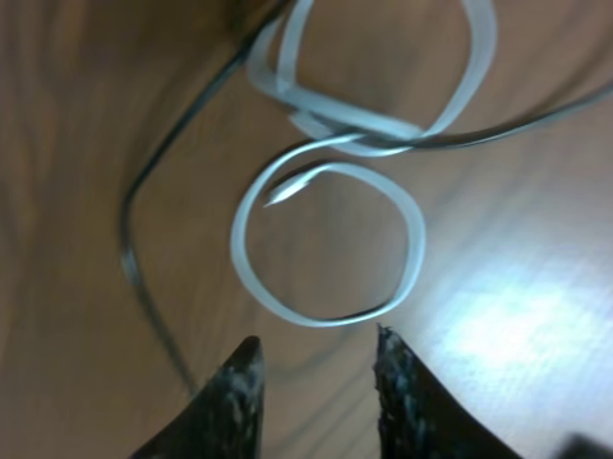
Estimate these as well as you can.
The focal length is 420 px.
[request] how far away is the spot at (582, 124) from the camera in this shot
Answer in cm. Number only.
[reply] 21.7
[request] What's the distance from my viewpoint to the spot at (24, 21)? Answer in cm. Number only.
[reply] 24.0
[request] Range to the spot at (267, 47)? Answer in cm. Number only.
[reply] 22.7
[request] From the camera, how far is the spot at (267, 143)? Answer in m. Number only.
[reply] 0.241
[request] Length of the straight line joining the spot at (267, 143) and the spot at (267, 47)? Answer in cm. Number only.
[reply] 5.2
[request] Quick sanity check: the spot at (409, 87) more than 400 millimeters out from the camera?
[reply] no
